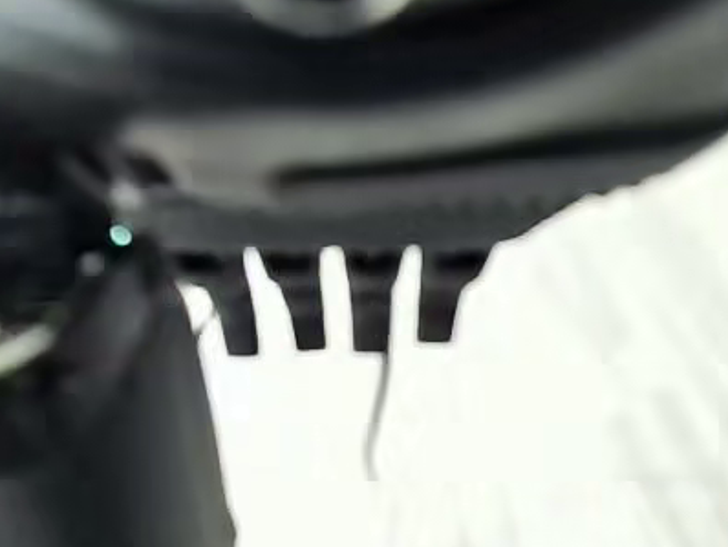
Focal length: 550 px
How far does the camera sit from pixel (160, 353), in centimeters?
6.4 centimeters
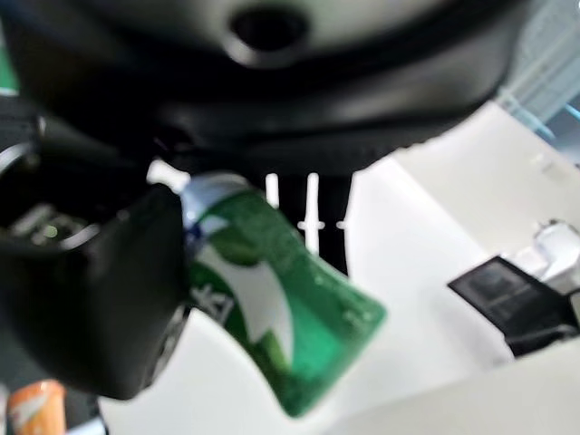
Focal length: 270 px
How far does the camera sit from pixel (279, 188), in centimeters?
13.5 centimeters
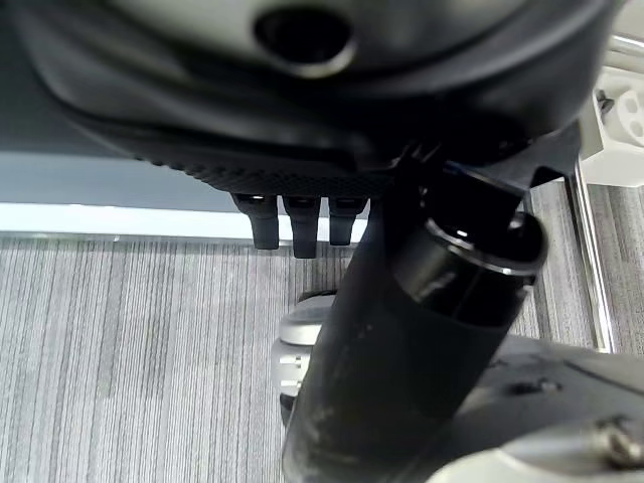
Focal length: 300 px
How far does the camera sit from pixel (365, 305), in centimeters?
7.7 centimeters
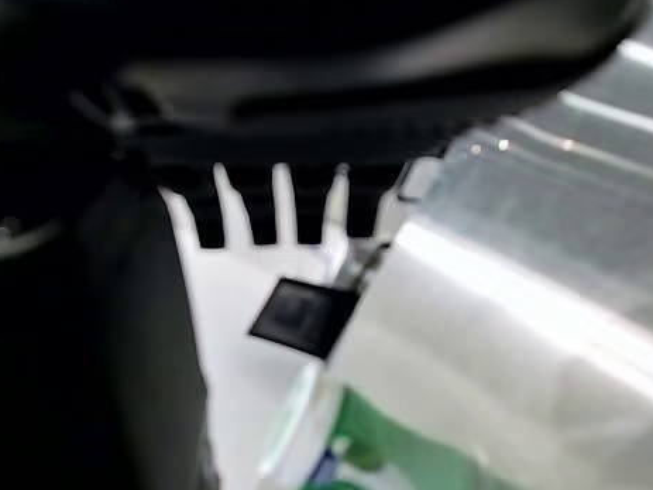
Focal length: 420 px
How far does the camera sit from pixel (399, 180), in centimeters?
15.5 centimeters
